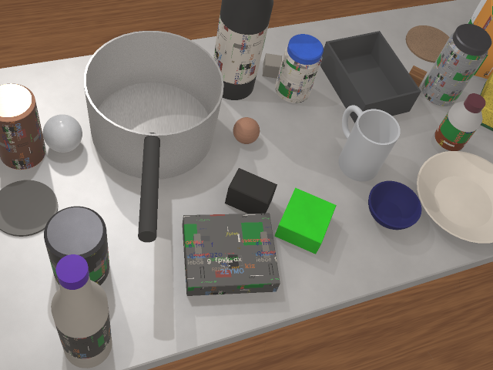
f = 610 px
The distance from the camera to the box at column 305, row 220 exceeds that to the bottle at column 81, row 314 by 25.1cm.
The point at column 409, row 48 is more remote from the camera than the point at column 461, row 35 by 17.6cm.
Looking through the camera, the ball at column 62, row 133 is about 89.1cm away.
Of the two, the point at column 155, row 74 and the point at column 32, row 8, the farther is the point at column 32, row 8.
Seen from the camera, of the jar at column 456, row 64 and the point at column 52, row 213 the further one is the jar at column 456, row 64.
